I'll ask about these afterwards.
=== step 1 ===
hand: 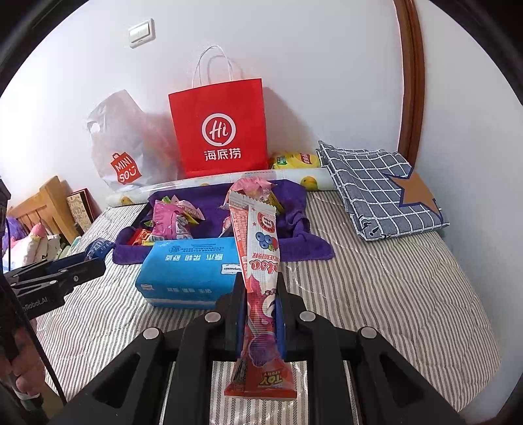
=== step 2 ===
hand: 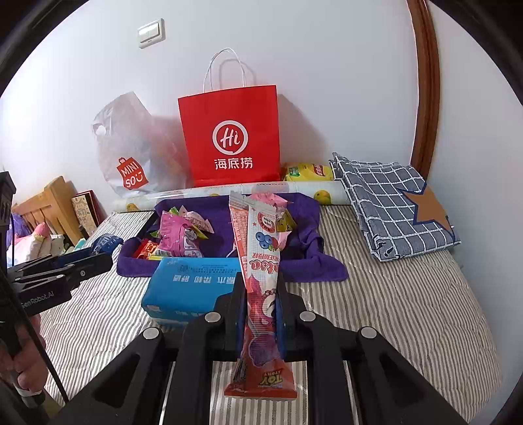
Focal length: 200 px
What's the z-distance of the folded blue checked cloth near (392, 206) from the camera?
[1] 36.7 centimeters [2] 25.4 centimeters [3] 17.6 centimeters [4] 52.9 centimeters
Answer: 1
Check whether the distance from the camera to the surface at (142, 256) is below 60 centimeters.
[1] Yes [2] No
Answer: 1
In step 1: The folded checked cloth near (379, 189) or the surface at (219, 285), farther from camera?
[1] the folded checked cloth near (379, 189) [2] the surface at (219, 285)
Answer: 1
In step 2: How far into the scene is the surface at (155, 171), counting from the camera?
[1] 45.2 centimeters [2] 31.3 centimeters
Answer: 1
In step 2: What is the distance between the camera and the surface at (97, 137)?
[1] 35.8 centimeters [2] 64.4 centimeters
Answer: 1
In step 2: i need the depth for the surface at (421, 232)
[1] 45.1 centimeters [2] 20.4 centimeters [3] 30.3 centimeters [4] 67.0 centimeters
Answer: 3
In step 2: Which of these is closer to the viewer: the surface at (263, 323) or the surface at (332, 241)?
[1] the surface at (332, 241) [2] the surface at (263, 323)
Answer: 2
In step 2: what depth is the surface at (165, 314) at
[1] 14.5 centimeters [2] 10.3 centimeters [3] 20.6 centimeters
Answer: 3
